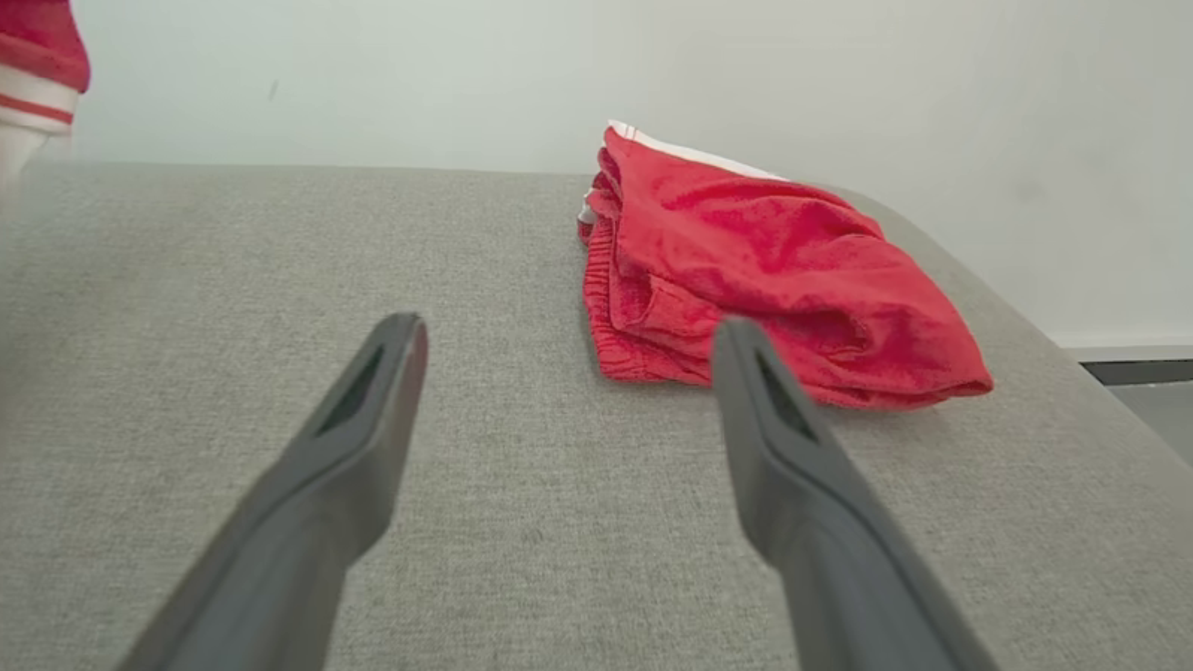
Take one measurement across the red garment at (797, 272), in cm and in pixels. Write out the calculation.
Physical size ≈ 13.4 cm
Opposite edges: (589, 248), (939, 290)
Size in the image = √((939 − 589)² + (290 − 248)²) = 353 px
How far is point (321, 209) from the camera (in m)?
0.378
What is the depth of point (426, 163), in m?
0.636
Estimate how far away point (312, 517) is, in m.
0.073
